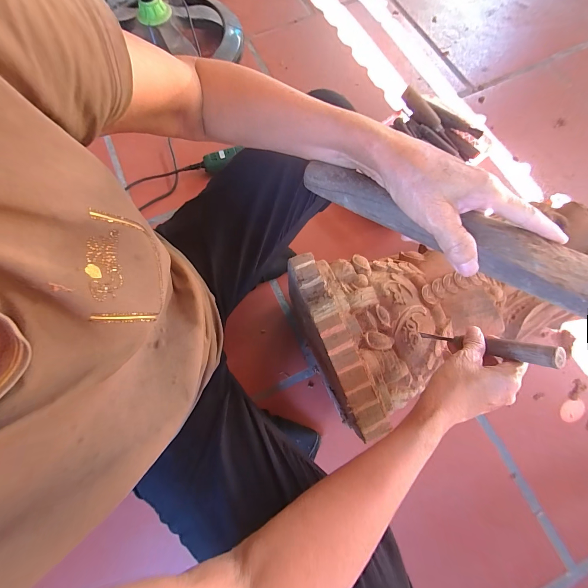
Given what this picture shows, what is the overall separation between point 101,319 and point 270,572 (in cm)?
21.0

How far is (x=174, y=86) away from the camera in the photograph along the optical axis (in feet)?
0.811

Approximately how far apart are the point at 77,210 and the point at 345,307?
1.173 feet

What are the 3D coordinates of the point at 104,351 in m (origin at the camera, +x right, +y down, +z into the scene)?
(-0.136, 0.042, 0.202)

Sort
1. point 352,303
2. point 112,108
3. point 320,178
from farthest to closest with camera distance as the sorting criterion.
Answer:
point 352,303, point 320,178, point 112,108

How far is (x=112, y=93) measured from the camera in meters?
0.201

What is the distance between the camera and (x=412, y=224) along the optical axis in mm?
254

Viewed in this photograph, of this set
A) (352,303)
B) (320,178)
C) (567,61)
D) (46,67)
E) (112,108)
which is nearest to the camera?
(46,67)

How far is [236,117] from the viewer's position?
27.6 cm

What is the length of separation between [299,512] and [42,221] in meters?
0.275

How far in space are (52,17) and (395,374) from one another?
1.563 ft

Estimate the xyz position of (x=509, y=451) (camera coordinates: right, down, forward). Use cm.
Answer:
(42.8, 31.3, 55.9)

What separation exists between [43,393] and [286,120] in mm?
277

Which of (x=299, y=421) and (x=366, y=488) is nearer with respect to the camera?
(x=366, y=488)

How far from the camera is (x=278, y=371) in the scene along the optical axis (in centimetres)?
61.8

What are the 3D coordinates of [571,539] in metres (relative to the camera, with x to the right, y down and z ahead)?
(0.512, 0.453, 0.518)

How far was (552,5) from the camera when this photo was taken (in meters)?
0.917

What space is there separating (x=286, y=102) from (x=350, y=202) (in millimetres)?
106

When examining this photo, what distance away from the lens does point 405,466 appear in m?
0.247

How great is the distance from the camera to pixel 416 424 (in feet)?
0.877

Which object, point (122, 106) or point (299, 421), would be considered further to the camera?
point (299, 421)

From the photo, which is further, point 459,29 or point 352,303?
point 459,29

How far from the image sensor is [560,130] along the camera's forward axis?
2.554ft
